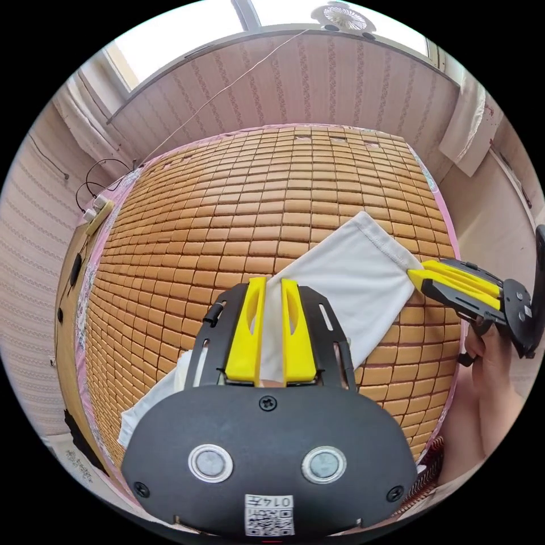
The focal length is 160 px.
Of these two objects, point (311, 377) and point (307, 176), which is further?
point (307, 176)

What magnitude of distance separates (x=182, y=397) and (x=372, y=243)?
24.2 centimetres

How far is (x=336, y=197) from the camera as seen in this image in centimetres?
23.4

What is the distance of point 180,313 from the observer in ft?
0.731

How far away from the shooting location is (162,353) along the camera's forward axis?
20.9 centimetres

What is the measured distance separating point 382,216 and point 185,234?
0.344 meters

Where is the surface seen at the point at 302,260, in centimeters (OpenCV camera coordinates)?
(3.7, -2.2, 20.3)

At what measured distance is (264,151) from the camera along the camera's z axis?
0.989 ft

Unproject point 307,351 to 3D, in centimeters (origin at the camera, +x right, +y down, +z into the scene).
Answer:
(1.6, 3.5, 7.0)

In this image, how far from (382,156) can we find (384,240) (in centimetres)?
25.6

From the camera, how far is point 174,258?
254mm

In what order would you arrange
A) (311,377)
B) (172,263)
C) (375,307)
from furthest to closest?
(172,263), (375,307), (311,377)

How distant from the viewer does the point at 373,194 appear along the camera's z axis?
8.85 inches

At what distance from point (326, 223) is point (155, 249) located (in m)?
0.326

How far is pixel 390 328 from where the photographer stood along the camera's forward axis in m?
0.163

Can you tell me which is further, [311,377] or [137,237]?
[137,237]

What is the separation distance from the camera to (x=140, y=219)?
316 mm

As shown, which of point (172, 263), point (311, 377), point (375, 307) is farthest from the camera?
point (172, 263)

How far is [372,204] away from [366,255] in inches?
4.21

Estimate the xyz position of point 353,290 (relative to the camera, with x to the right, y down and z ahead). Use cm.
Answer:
(9.9, 1.6, 18.4)

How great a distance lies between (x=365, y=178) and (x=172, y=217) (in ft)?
1.297

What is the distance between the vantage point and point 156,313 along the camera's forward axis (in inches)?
9.08

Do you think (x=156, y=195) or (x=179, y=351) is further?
(x=156, y=195)
